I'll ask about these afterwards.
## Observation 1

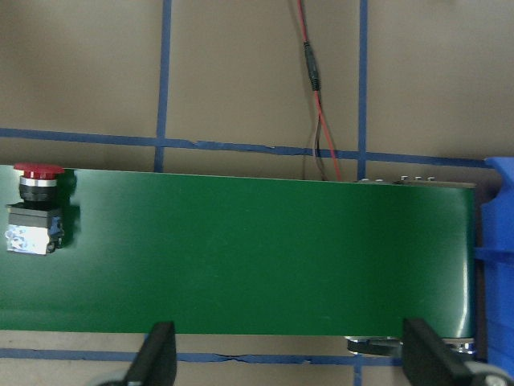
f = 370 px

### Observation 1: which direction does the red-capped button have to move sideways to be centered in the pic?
right

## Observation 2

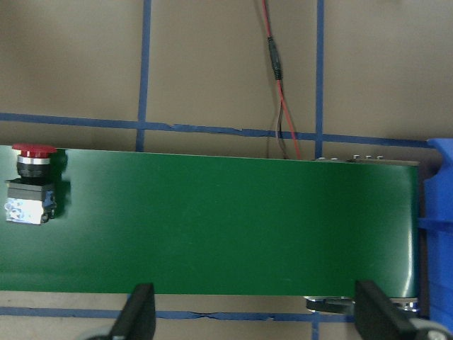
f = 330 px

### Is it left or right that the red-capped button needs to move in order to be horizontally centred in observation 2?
right

